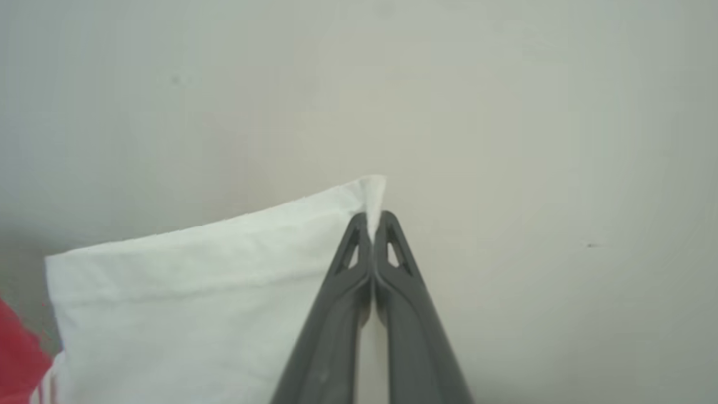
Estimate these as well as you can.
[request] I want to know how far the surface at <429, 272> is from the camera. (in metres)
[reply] approximately 0.479 m
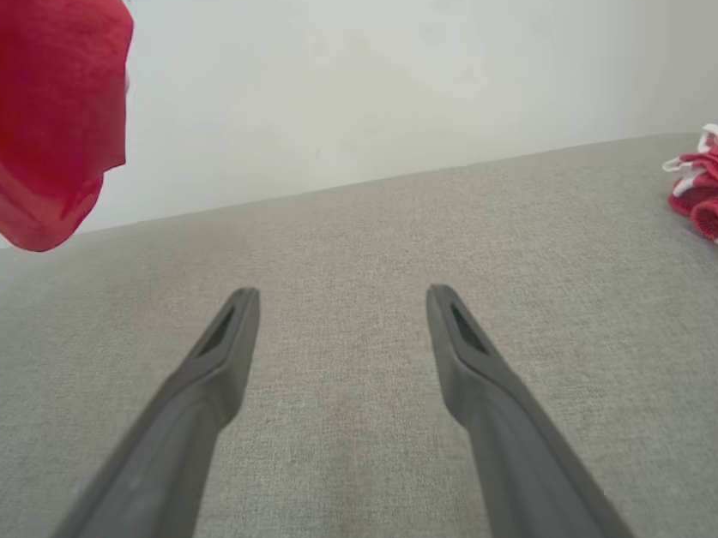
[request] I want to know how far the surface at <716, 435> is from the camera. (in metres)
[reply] approximately 0.167 m
